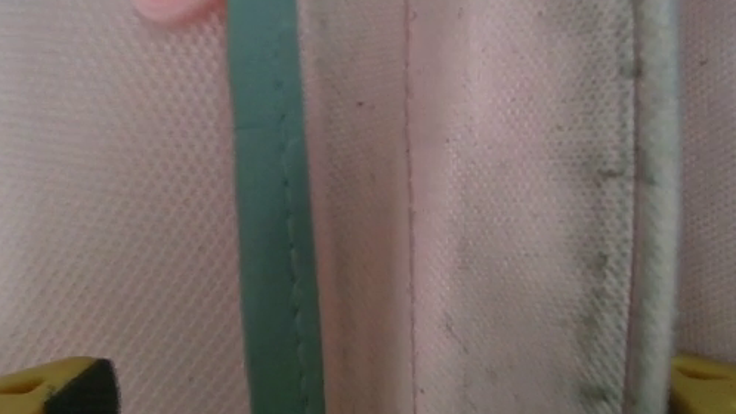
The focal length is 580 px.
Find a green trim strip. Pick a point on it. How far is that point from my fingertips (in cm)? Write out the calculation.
Where the fingertips would meet: at (358, 381), depth ≈ 9.3 cm
Green trim strip: at (265, 256), depth ≈ 9.1 cm
Ahead = object depth - fingertip depth = 9.1 - 9.3 = -0.2 cm
Right of the fingertips ≈ -1.5 cm
Down from the fingertips ≈ -2.1 cm
Distance = √(ahead² + right² + down²) = √((-0.2)² + (-1.5)² + (-2.1)²) = 2.6 cm
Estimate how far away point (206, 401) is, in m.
0.101
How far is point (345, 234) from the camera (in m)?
0.091
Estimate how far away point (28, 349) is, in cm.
10.9
